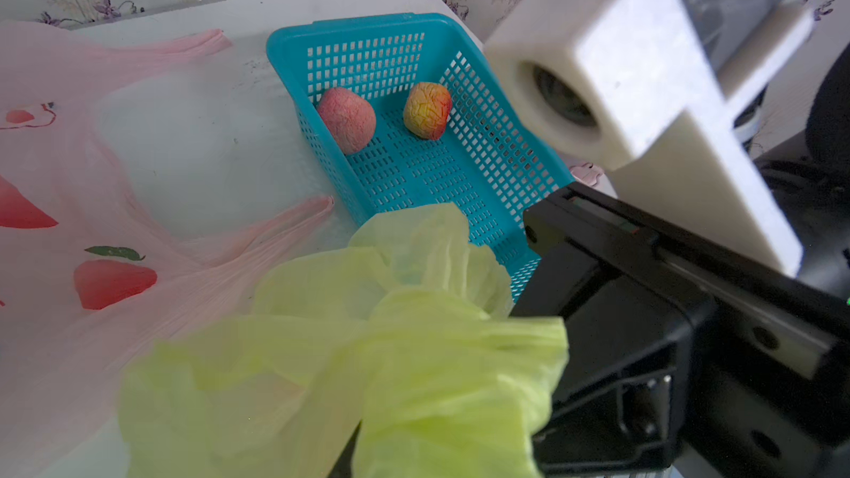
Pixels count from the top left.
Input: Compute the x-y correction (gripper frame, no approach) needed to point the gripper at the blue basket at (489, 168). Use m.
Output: The gripper should go 0.072 metres right and 0.073 metres down.
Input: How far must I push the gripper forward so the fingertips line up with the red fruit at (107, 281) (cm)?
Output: Around 18.7 centimetres forward.
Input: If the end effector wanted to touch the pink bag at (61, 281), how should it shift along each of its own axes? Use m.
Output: In the end effector's frame, the offset from the fingertips to the pink bag at (61, 281) is 0.302 metres left, 0.078 metres down and 0.177 metres forward.
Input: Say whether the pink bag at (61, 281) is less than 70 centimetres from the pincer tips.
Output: yes
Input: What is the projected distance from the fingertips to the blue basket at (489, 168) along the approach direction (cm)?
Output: That'd be 43.1 centimetres.
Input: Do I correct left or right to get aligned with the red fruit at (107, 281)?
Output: For the red fruit at (107, 281), it's left.
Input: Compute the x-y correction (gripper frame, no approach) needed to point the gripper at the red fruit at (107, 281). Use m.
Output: In the end effector's frame, pointing the fingers straight at the red fruit at (107, 281) calls for a shift of 0.276 metres left and 0.085 metres down.
